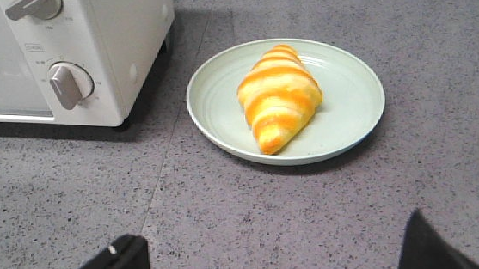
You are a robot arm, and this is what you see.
Input: Which way — left or right — should the gripper slide to line up with the plate at x=349, y=113?
Output: Right
Input: Is the axis the gripper points along within 0.01 m of the bread at x=279, y=92?
Output: No
